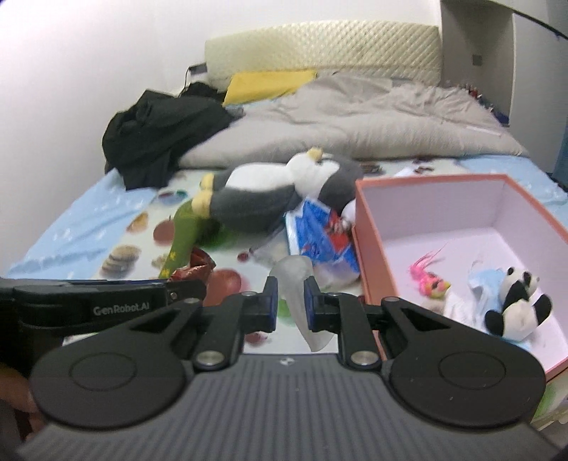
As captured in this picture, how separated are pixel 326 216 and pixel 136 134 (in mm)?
672

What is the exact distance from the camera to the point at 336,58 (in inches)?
65.34

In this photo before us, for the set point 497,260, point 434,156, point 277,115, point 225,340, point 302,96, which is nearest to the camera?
point 225,340

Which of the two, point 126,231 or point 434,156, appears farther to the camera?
point 434,156

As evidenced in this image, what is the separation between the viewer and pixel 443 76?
61.72 inches

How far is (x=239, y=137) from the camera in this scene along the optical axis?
80.7 cm

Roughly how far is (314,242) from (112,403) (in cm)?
33.9

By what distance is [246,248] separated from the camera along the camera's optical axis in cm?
47.9

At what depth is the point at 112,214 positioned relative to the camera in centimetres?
64.2

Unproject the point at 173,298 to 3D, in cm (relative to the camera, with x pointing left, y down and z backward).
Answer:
(7.5, 5.2, -15.6)

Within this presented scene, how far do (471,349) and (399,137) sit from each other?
714 millimetres

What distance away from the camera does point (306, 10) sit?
152.4cm

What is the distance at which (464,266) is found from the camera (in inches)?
14.25

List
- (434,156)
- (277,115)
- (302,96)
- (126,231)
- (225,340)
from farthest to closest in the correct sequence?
(302,96), (277,115), (434,156), (126,231), (225,340)

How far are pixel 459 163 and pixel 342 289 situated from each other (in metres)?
0.566

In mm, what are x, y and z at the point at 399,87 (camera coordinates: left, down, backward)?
(-543, -647, -1097)

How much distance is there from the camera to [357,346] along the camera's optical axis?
6.1 cm

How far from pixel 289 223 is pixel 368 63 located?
5.757ft

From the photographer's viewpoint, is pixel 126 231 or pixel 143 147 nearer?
pixel 126 231

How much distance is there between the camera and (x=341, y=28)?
1523mm

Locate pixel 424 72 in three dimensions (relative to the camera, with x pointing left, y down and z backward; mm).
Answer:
(-1019, -1101, -1563)

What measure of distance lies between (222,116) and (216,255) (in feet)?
2.260

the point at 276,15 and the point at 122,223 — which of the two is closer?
the point at 122,223
